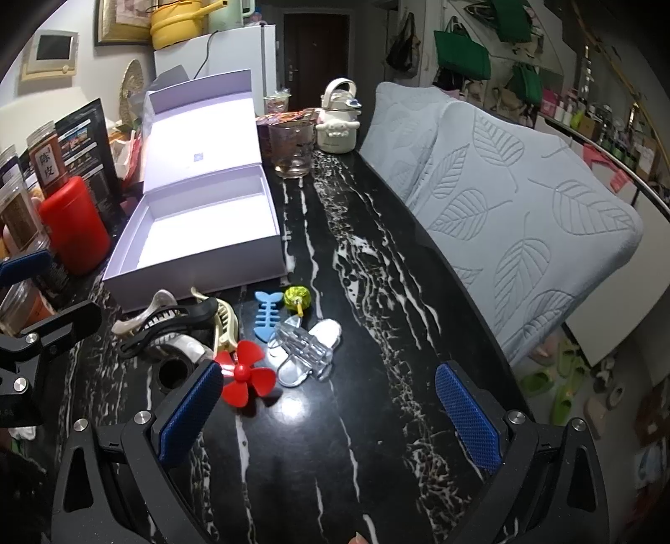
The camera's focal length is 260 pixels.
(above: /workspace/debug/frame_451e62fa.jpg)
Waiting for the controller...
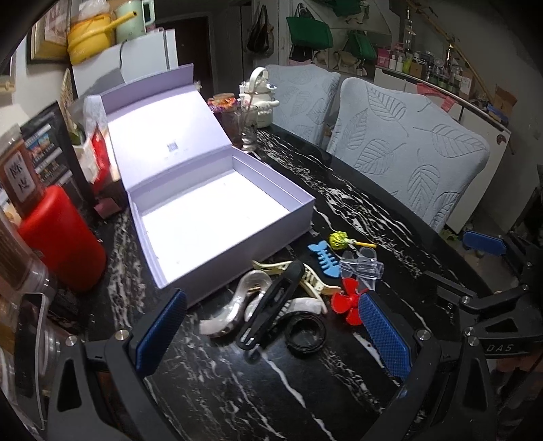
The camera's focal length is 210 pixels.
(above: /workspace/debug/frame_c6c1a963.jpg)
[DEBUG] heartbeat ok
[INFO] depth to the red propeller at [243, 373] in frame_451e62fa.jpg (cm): 18.4
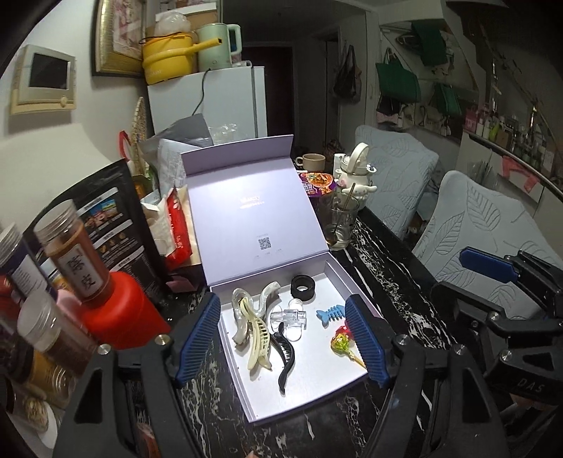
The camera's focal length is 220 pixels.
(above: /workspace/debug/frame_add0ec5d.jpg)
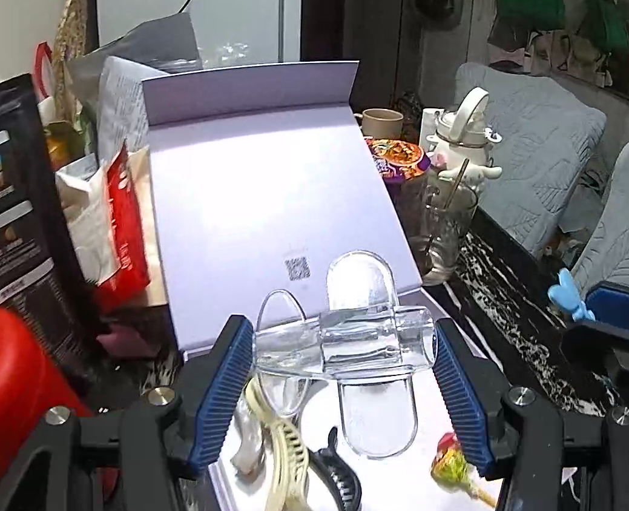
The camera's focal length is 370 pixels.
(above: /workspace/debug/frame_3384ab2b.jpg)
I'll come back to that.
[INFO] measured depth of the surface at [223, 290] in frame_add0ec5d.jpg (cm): 34.3
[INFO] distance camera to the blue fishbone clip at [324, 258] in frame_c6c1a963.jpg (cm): 26.6
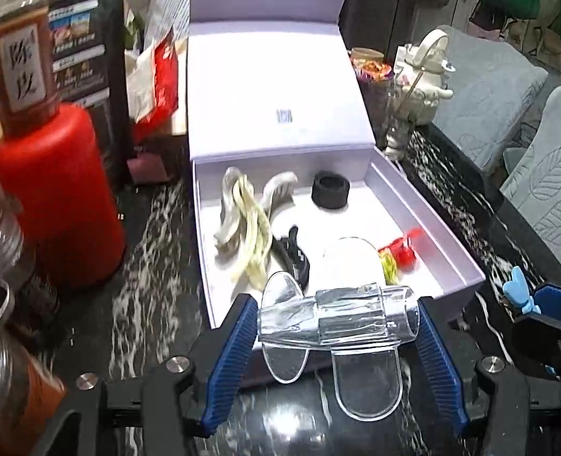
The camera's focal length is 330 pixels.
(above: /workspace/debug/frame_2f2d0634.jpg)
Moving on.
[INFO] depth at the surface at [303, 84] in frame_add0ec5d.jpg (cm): 284.3
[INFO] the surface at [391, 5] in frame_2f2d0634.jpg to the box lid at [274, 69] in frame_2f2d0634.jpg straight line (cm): 298.9
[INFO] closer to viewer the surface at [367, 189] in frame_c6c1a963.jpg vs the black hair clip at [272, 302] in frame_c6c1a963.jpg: black hair clip at [272, 302] in frame_c6c1a963.jpg
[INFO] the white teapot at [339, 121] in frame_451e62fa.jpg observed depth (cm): 50.2
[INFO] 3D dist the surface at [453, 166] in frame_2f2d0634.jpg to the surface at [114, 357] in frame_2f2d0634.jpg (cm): 53.1
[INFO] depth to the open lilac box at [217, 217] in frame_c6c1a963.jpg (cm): 32.5
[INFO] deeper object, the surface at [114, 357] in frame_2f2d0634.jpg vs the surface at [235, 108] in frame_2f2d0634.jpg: surface at [235, 108] in frame_2f2d0634.jpg
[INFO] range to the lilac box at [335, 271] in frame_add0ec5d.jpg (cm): 37.7
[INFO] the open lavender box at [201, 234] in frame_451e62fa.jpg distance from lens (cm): 34.6
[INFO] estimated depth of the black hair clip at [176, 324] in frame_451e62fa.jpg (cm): 19.6
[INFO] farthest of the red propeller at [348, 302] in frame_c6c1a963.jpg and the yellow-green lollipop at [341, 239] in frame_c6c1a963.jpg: yellow-green lollipop
